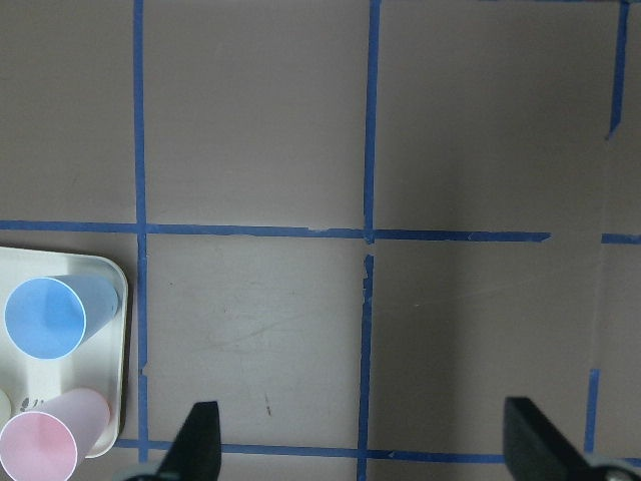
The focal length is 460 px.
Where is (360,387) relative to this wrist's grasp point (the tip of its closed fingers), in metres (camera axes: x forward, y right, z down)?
(0.337, 0.027, 0.098)

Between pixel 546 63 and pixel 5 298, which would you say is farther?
pixel 5 298

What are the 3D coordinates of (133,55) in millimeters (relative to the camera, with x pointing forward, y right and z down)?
(475, -194, -191)

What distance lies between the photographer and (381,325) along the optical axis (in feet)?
1.611

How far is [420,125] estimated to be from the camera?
18.55 inches

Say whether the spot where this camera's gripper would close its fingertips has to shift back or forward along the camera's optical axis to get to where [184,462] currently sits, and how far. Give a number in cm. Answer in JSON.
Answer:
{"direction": "back", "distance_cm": 4.8}

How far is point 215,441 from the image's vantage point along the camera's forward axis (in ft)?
0.459

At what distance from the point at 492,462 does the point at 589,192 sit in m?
0.302

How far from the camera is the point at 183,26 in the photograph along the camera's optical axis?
18.54 inches

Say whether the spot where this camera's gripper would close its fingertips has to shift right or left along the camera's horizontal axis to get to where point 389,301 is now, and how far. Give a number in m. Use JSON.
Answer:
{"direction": "right", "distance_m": 0.057}

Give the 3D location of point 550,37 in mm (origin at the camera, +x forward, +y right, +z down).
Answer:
(459, 225, -203)

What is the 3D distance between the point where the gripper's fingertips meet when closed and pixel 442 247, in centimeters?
34.4

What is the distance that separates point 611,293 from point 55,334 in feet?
1.846

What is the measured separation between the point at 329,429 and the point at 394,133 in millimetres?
321

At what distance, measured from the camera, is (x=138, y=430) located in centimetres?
51.1

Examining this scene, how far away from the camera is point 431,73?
18.35 inches

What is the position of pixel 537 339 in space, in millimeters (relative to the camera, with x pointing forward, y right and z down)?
(486, 224, 101)

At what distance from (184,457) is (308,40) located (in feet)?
1.434

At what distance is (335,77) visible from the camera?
470mm

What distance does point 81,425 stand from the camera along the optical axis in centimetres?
44.5

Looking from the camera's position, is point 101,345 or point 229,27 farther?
point 101,345

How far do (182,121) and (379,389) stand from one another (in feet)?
1.144

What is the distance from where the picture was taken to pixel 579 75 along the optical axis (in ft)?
1.514

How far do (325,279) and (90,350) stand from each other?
10.45 inches
